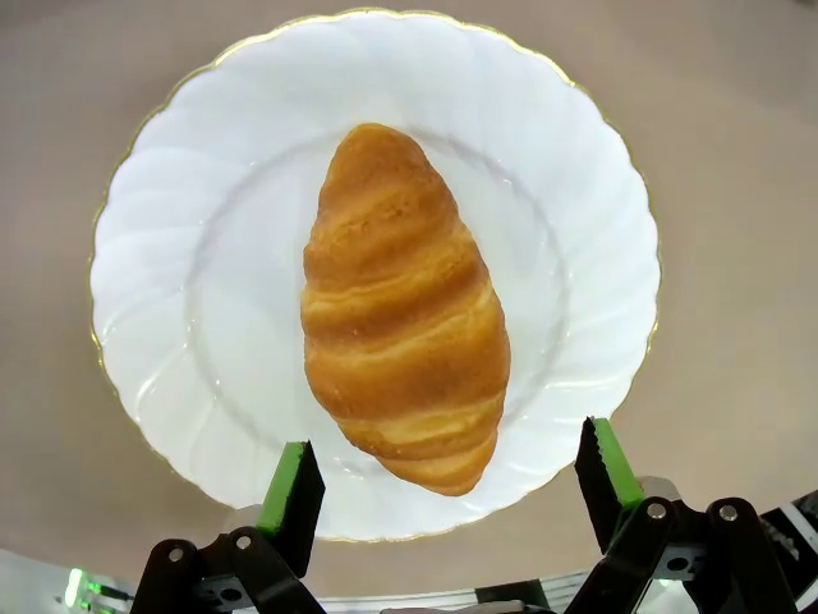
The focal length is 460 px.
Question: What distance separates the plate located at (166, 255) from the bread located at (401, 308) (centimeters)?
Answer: Straight line: 8.6 cm.

